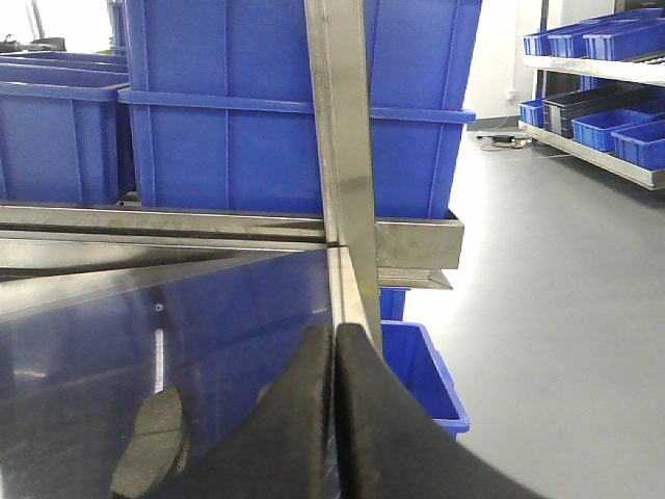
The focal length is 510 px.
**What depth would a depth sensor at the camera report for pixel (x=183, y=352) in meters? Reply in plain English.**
The depth of pixel (x=183, y=352) is 0.446 m.

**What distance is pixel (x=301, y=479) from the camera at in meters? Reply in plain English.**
The camera's distance to pixel (x=301, y=479) comes out to 0.064 m.

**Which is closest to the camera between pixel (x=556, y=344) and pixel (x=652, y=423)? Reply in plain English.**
Between pixel (x=556, y=344) and pixel (x=652, y=423), the lens is nearest to pixel (x=652, y=423).

